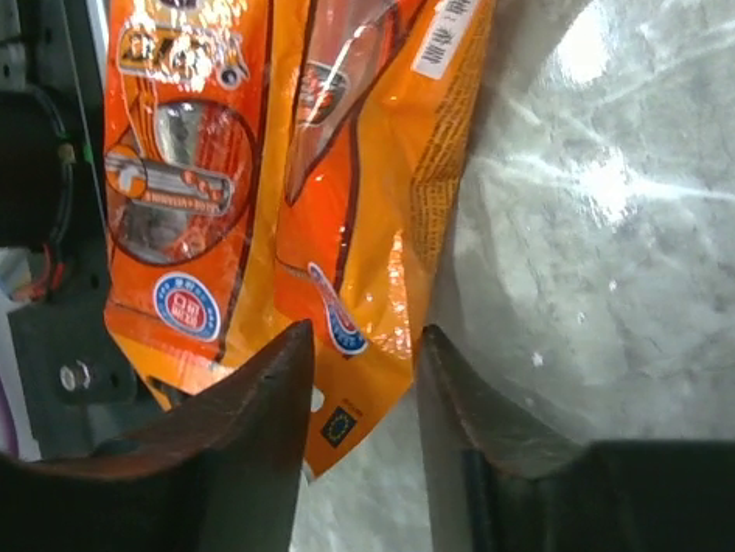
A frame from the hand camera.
The camera is separated from the orange razor pack located at (365, 125) by 130 mm.
The camera's distance to the point at (463, 548) comes out to 61 mm.
Along the camera's viewing axis, the desk located at (684, 296) is 125 mm out.
